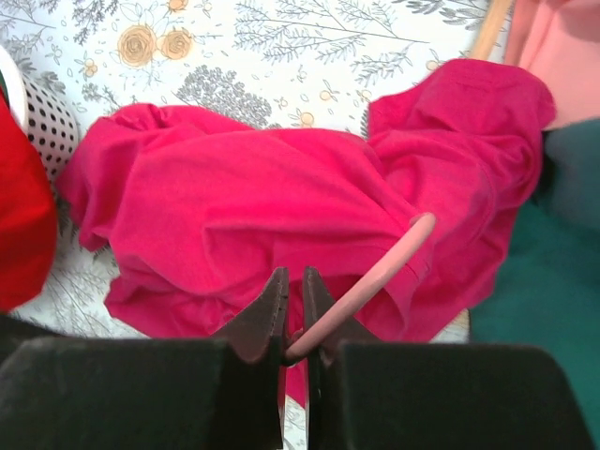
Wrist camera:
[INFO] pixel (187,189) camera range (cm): 26.4
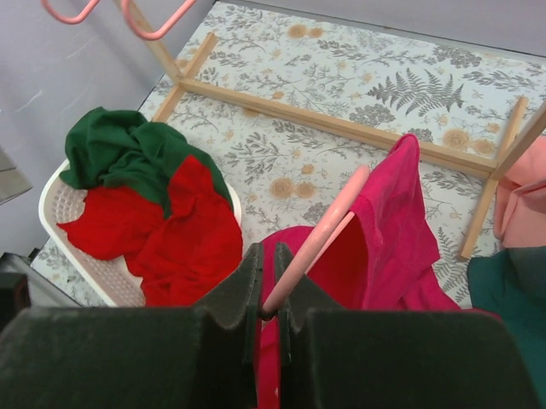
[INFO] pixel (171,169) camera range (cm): 50.1
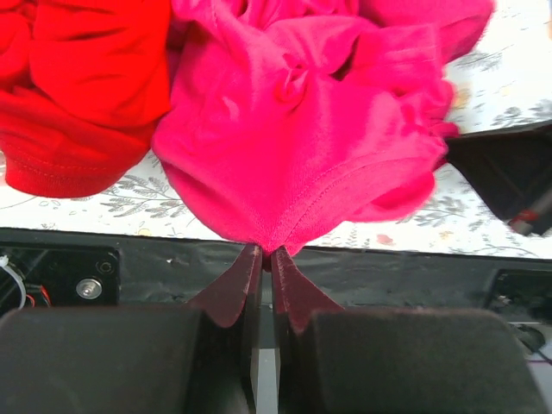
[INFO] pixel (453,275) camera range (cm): 37.8
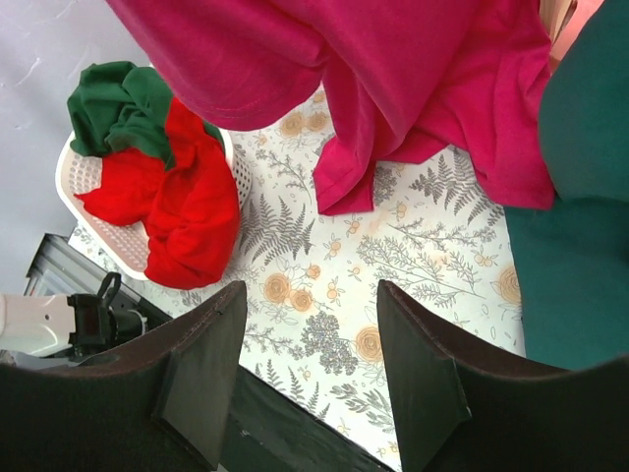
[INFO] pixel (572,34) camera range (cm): 39.4
